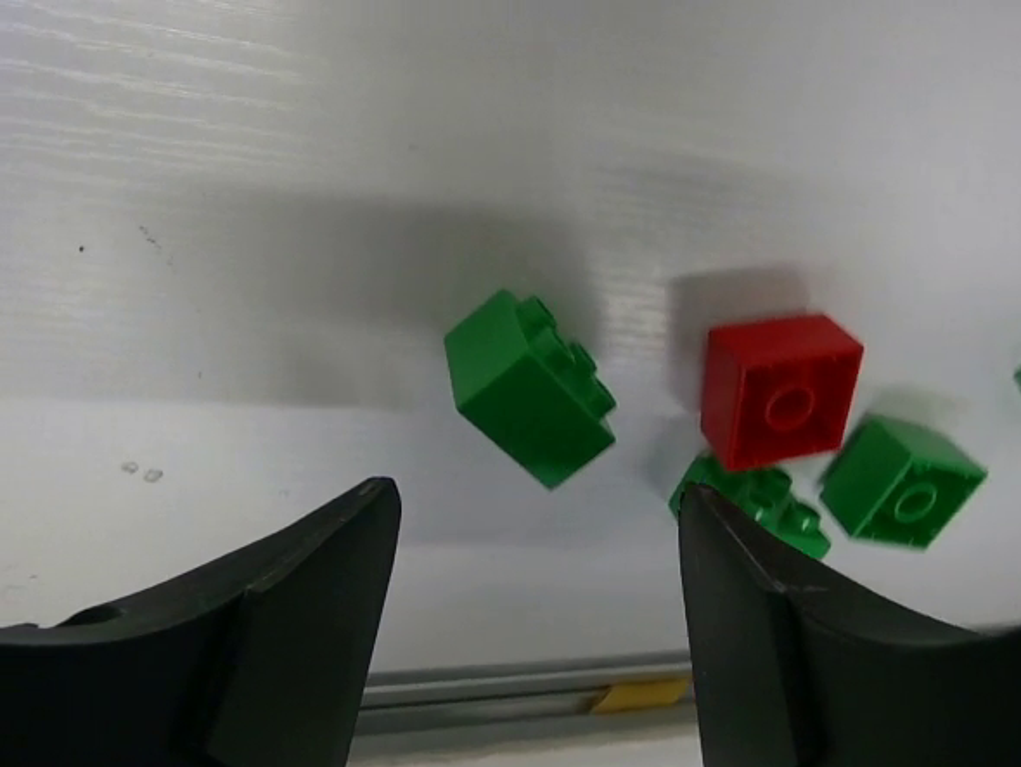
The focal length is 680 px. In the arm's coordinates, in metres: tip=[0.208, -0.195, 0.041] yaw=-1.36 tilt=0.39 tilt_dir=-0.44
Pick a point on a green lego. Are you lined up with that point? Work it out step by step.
Green lego: pixel (528, 390)
Going straight down, the gripper lands at: (500, 420)
Gap right in the image ≈ 0.001 m
Gap up in the image ≈ 0.027 m
Image right, in the arm's axes = (cos(yaw), sin(yaw)) = (cos(-1.36), sin(-1.36)) = (0.209, -0.978)
Image up, in the arm's axes = (-sin(yaw), cos(yaw)) = (0.978, 0.209)
Move = gap right × image right + gap up × image up = 0.001 × (0.209, -0.978) + 0.027 × (0.978, 0.209) = (0.027, 0.005) m
Target = tip + move = (0.208, -0.195) + (0.027, 0.005) = (0.235, -0.190) m
Length of the move = √(0.027² + 0.005²) = 0.027 m
Lined up (within 0.02 m)? 0.027 ≥ 0.02, so no
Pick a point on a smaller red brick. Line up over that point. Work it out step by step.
Smaller red brick: pixel (779, 376)
Going straight down, the gripper lands at: (500, 420)
Gap right in the image ≈ 0.064 m
Gap up in the image ≈ 0.017 m
Image right, in the arm's axes = (cos(yaw), sin(yaw)) = (cos(-1.36), sin(-1.36)) = (0.209, -0.978)
Image up, in the arm's axes = (-sin(yaw), cos(yaw)) = (0.978, 0.209)
Move = gap right × image right + gap up × image up = 0.064 × (0.209, -0.978) + 0.017 × (0.978, 0.209) = (0.030, -0.059) m
Target = tip + move = (0.208, -0.195) + (0.030, -0.059) = (0.238, -0.254) m
Length of the move = √(0.030² + (-0.059)²) = 0.066 m
Lined up already (within 0.02 m)? 0.066 ≥ 0.02, so no
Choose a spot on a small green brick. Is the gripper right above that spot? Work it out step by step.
Small green brick: pixel (897, 483)
Going straight down, the gripper lands at: (500, 420)
Gap right in the image ≈ 0.107 m
Gap up in the image ≈ -0.021 m
Image right, in the arm's axes = (cos(yaw), sin(yaw)) = (cos(-1.36), sin(-1.36)) = (0.209, -0.978)
Image up, in the arm's axes = (-sin(yaw), cos(yaw)) = (0.978, 0.209)
Move = gap right × image right + gap up × image up = 0.107 × (0.209, -0.978) + (-0.021) × (0.978, 0.209) = (0.002, -0.109) m
Target = tip + move = (0.208, -0.195) + (0.002, -0.109) = (0.210, -0.304) m
Length of the move = √(0.002² + (-0.109)²) = 0.109 m
Lined up (within 0.02 m)? 0.109 ≥ 0.02, so no
